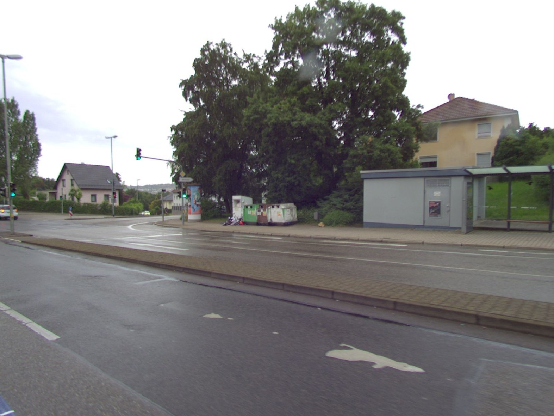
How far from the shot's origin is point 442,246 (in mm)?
13380

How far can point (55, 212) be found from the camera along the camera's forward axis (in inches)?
2122

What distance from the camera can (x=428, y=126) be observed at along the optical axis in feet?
85.4

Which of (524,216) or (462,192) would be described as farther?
(524,216)

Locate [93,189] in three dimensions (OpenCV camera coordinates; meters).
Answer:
(-34.94, -3.31, 64.89)

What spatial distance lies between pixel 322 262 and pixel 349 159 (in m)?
17.5

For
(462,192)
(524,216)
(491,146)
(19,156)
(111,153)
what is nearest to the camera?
(462,192)

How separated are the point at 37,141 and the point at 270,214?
49414 millimetres

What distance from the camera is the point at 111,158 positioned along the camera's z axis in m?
45.1

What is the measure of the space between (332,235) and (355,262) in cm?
856

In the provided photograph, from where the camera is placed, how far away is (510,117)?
33906 millimetres

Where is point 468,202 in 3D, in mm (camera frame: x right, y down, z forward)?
(8676, -218, 16480)

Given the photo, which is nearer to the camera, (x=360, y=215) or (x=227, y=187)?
(x=360, y=215)

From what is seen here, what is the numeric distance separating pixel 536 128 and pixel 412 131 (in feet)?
43.2

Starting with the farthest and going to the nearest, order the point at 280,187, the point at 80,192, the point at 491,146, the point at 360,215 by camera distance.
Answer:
the point at 80,192, the point at 491,146, the point at 280,187, the point at 360,215

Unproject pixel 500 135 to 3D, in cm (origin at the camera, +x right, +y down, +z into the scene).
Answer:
(2101, -667, 3437)

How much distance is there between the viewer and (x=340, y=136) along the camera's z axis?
1128 inches

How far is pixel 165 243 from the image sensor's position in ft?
52.5

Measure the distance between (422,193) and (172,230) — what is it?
17.0 meters

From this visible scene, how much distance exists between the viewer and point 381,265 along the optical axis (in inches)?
362

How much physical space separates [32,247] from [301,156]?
55.4 feet

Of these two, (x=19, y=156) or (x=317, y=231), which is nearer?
(x=317, y=231)

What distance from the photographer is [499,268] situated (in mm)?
8530
